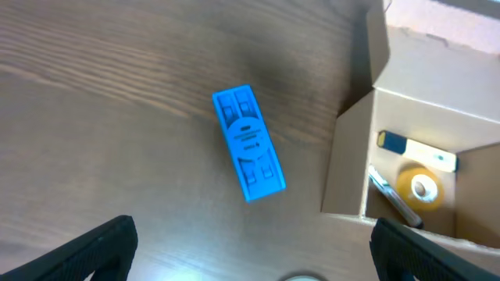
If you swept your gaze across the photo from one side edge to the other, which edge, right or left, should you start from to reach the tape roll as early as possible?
right
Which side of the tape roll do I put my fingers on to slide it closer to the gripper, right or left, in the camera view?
right
